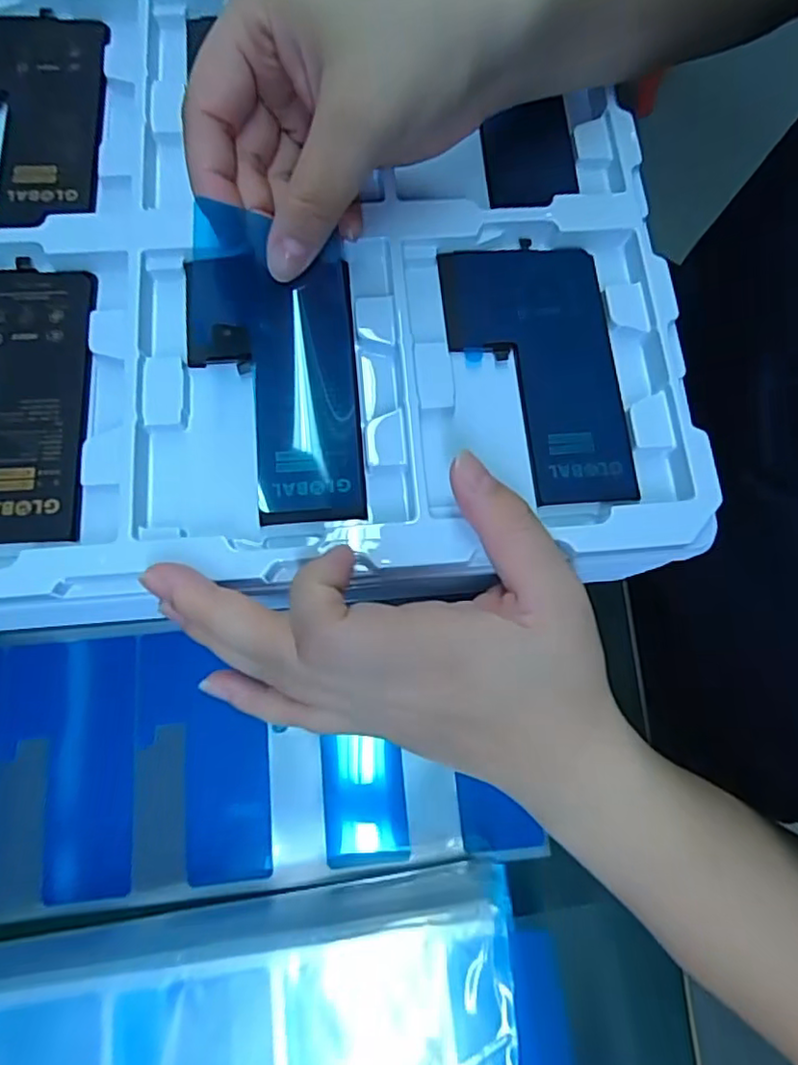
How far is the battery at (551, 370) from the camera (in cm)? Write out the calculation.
Edge pixels: (511, 250), (561, 504)
Physical size ≈ 10.3 cm
Size in pixels = √((561 - 511)² + (504 - 250)²) = 259 px
Focal length ≈ 610 px
Depth = focal length × physical size / size in pixels = 610 × 10.3 / 259 = 24.3 cm
